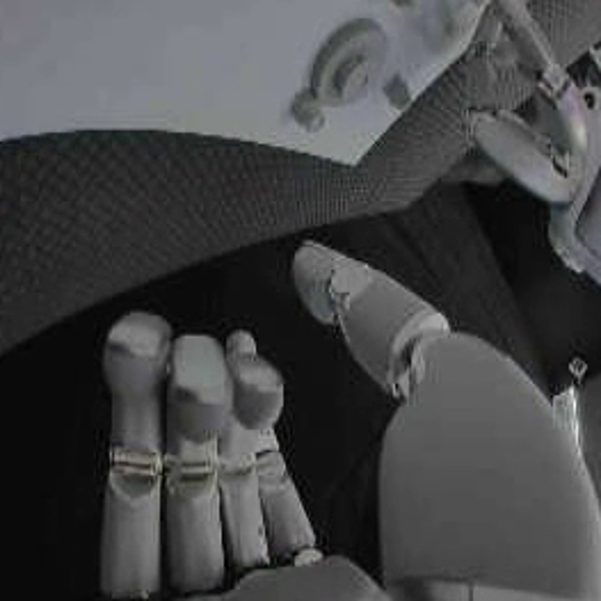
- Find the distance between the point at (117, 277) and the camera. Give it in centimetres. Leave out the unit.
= 23.5
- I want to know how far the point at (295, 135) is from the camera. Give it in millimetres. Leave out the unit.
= 253
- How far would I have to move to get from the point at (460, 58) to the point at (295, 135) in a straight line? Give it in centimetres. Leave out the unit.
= 20.5
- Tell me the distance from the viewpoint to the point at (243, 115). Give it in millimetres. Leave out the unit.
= 197
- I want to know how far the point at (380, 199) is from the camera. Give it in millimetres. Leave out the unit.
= 579
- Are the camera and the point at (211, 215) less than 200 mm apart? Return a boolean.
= False
